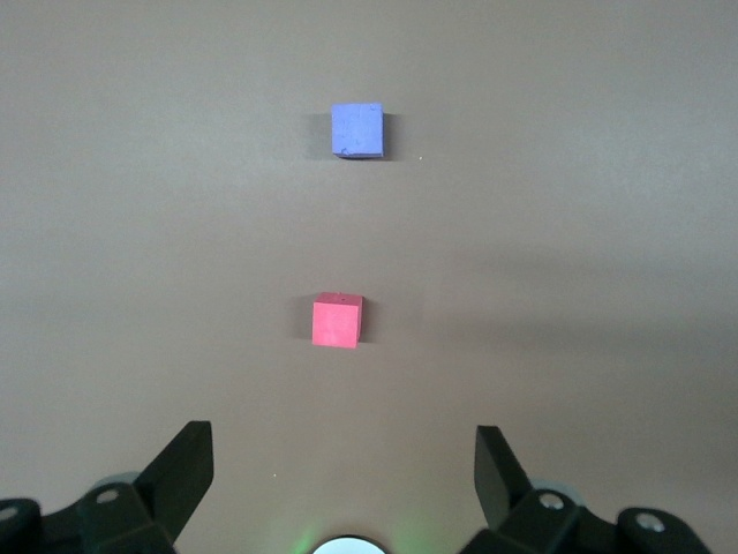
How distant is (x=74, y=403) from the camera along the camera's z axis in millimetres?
701

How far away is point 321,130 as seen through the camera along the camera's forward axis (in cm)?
60.5

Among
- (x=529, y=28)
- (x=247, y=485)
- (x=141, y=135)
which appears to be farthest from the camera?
(x=247, y=485)

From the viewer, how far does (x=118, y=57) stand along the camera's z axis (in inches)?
23.69

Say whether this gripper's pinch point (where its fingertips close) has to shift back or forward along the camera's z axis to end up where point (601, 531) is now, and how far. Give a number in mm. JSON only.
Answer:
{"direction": "back", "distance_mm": 62}

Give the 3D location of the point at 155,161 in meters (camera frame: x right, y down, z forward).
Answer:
(-0.306, -0.170, 0.625)

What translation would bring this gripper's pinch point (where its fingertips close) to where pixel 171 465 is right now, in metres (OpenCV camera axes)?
(-0.044, -0.013, -0.045)

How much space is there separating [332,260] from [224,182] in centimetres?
18.6

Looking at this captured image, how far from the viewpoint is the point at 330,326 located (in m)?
0.59

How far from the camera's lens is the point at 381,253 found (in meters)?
0.63

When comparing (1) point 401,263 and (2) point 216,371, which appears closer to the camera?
(1) point 401,263

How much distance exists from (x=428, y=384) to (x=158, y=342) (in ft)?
1.35

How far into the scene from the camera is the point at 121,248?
0.65m

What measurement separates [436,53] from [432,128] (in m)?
0.09

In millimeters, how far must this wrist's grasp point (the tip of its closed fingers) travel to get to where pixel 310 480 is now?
600

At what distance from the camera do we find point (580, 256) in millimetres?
615

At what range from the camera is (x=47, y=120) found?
622 millimetres

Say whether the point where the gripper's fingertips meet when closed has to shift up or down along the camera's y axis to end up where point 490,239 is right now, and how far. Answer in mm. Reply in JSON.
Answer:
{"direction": "up", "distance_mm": 121}

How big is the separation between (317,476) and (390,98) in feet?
1.87

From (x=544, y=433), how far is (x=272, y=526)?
1.500ft

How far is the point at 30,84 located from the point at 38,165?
108 millimetres

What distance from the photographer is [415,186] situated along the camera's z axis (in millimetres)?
611

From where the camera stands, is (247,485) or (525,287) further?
(247,485)

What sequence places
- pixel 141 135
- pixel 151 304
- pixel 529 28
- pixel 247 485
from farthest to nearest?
pixel 247 485 → pixel 151 304 → pixel 141 135 → pixel 529 28

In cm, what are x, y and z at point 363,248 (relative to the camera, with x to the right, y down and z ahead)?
(-1.2, -4.7, 63.0)

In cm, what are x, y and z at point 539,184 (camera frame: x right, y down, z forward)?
(22.4, -13.2, 60.1)

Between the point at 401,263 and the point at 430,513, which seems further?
the point at 430,513
